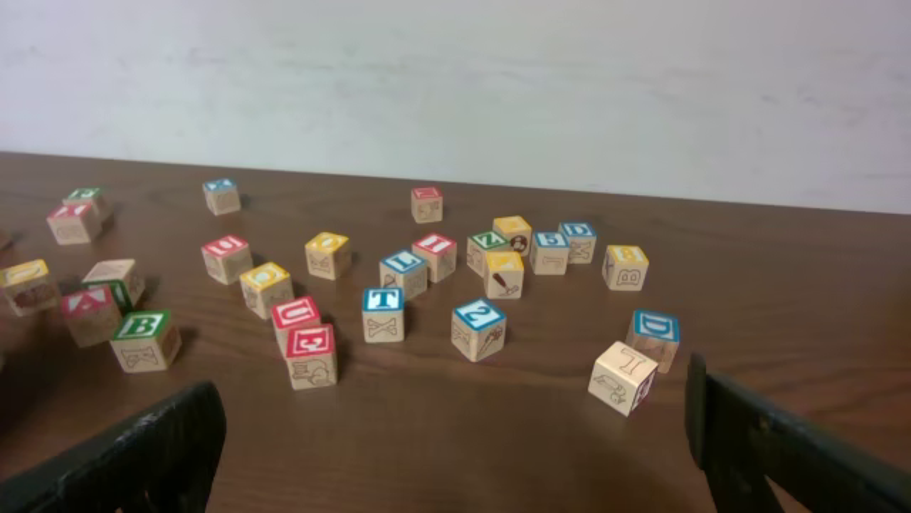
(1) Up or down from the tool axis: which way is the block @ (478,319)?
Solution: down
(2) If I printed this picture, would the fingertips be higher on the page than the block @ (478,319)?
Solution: no
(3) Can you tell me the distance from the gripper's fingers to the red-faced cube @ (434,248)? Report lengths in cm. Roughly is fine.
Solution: 32 centimetres
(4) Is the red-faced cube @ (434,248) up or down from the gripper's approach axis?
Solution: down
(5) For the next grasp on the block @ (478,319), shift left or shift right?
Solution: right
